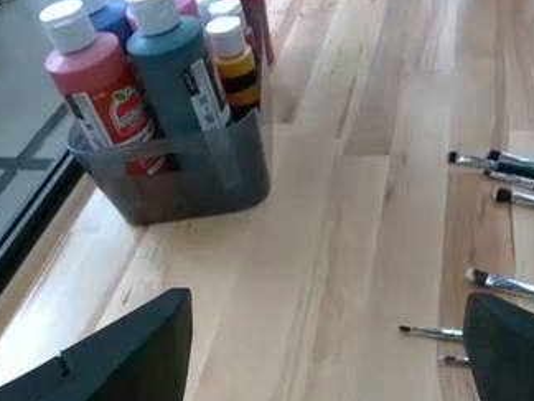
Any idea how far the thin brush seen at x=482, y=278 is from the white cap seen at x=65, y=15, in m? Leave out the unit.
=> 0.298
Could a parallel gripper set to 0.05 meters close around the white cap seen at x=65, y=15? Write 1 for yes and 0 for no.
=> 1
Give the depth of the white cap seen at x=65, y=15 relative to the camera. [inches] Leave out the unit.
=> 12.5
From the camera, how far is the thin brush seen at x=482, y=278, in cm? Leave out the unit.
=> 32.7
